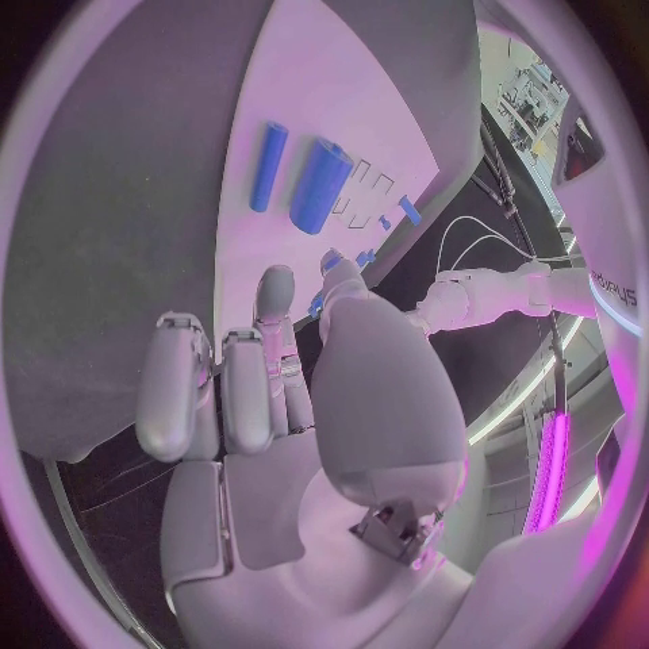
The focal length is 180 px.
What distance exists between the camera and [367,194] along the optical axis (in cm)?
17.9

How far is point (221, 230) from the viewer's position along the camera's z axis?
12.2 centimetres

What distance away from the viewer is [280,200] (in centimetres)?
13.9

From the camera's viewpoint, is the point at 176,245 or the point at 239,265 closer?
the point at 176,245

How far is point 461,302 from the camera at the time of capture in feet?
1.152

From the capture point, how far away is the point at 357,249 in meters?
0.324

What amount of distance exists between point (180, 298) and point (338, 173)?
16.1 cm

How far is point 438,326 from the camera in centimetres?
39.6

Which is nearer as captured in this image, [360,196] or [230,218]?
[230,218]

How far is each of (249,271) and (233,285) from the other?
0.022m

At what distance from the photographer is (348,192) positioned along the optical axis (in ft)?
0.544

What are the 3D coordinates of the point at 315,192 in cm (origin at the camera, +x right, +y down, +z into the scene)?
(-0.2, -7.8, 12.3)

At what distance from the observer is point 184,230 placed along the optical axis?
0.103m

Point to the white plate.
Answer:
[352, 95]

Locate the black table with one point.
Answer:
(122, 203)

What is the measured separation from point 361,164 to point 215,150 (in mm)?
125

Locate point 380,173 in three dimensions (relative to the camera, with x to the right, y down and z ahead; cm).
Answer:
(6.6, -12.6, 16.0)

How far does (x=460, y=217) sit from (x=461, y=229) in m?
0.042

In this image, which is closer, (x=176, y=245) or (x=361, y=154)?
(x=176, y=245)
